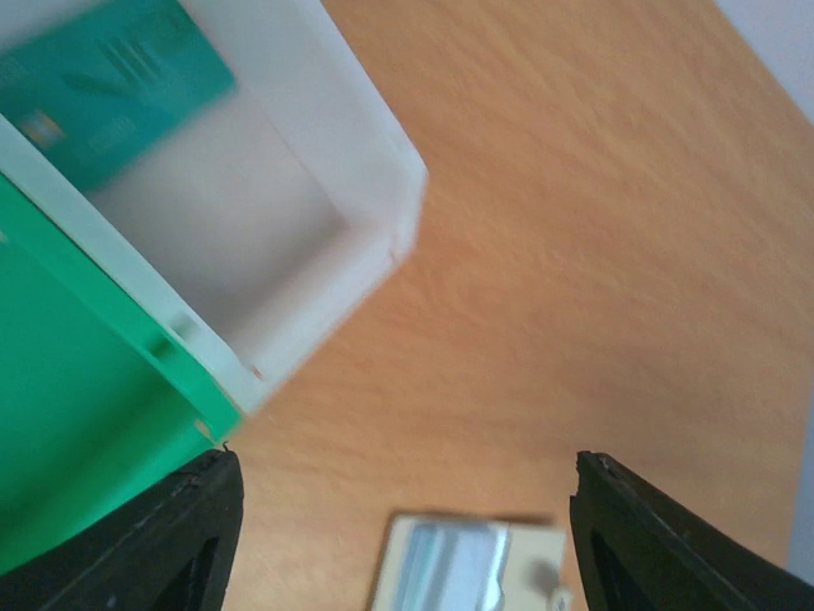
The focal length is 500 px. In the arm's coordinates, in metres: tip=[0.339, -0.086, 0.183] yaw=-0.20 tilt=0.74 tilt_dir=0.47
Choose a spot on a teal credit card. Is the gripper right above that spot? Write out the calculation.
Teal credit card: pixel (94, 89)
Spot straight below the gripper: (246, 392)
Error right in the image ≈ -0.043 m
Error up in the image ≈ 0.118 m
Image right, in the arm's axes = (cos(yaw), sin(yaw)) = (cos(-0.20), sin(-0.20)) = (0.980, -0.199)
Image up, in the arm's axes = (-sin(yaw), cos(yaw)) = (0.199, 0.980)
Move = error right · image right + error up · image up = -0.043 · (0.980, -0.199) + 0.118 · (0.199, 0.980) = (-0.019, 0.124) m
Goal = tip + move = (0.339, -0.086) + (-0.019, 0.124) = (0.320, 0.038) m
Length of the move = √((-0.019)² + 0.124²) = 0.125 m
Lined up (within 0.02 m)? 0.125 ≥ 0.02, so no
